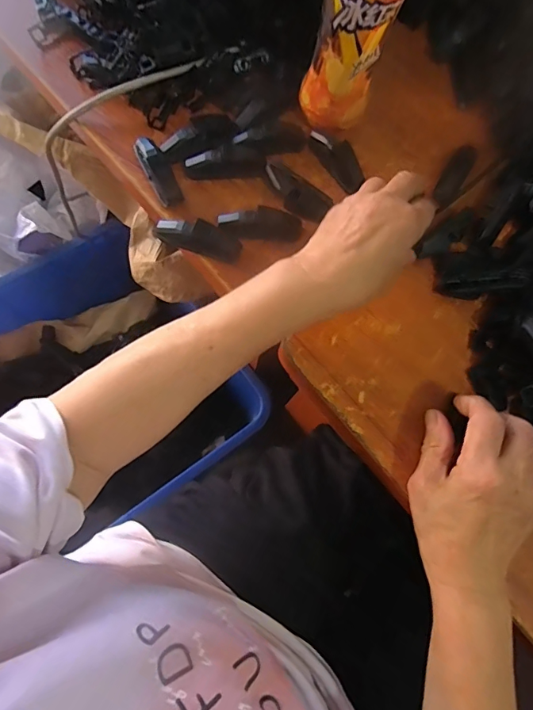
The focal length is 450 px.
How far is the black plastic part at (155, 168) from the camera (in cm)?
40.6
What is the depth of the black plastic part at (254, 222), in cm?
40.0
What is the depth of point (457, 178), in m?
0.438
